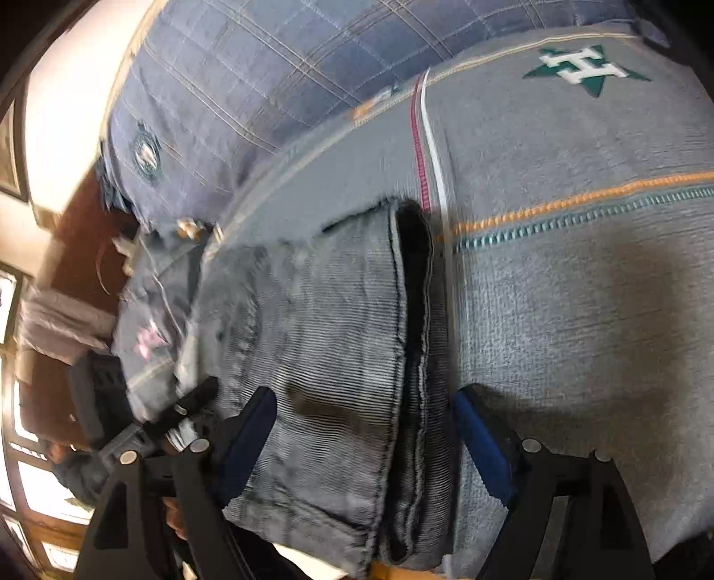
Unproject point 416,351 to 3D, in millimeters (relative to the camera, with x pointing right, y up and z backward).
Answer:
(22, -15, -110)

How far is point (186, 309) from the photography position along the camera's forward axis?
0.47 m

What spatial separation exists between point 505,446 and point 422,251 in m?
0.09

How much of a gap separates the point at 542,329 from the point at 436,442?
6.2cm

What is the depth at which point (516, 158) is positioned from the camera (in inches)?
4.44

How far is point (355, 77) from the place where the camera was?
0.26 metres

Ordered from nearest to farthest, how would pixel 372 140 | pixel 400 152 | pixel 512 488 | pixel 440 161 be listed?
1. pixel 512 488
2. pixel 440 161
3. pixel 400 152
4. pixel 372 140

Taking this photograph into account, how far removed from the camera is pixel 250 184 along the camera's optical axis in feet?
1.36

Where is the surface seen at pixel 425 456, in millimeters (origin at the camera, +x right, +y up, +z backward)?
(26, -58, -99)

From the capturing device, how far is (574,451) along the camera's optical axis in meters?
0.07

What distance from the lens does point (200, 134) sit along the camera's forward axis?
34.4 centimetres

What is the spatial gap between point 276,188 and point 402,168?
22.8 centimetres

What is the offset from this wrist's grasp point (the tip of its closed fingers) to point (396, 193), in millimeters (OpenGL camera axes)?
(21, 115, -36)

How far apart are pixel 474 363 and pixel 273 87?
41.5 centimetres

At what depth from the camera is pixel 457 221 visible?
0.13 metres

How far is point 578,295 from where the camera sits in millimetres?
82

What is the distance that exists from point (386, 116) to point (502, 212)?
18.5cm

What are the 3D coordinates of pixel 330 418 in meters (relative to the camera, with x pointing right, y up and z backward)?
(-0.014, -0.048, -0.118)

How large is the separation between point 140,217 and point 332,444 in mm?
819

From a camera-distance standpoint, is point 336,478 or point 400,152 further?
point 400,152

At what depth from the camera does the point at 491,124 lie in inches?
5.08

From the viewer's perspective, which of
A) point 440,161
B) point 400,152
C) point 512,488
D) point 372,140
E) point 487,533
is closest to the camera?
point 512,488

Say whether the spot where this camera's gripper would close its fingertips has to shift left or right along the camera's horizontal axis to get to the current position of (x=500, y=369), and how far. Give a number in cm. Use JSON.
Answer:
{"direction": "right", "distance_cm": 5.5}

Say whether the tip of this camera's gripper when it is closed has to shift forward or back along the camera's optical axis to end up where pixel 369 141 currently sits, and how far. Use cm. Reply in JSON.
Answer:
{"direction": "forward", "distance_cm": 8.7}

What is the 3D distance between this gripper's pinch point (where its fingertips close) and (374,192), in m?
0.13

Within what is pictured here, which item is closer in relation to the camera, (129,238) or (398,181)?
(398,181)

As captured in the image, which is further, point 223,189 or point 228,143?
point 223,189
